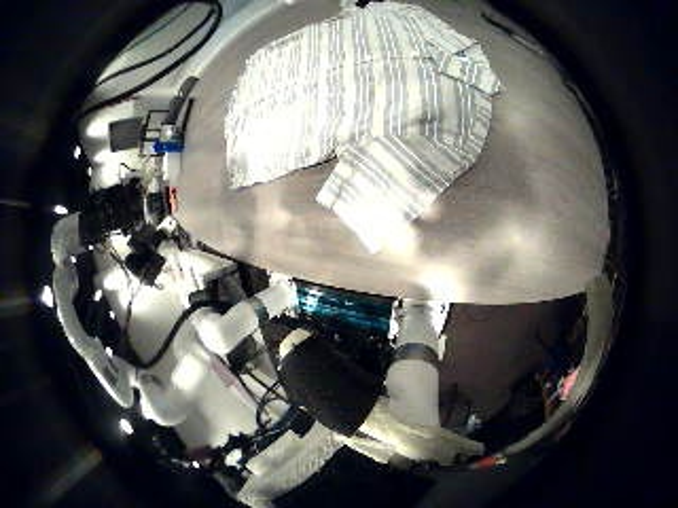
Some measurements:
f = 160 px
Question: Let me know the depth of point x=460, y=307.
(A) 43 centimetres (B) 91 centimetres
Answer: B

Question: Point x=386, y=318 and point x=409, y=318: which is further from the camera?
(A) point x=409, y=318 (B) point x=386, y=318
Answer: B

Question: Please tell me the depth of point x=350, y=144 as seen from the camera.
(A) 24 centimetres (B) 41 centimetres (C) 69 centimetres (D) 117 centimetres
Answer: A

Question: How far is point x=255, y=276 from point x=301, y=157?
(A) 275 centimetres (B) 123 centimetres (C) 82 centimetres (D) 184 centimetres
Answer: D

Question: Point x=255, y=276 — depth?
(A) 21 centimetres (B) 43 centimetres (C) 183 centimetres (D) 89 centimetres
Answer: C

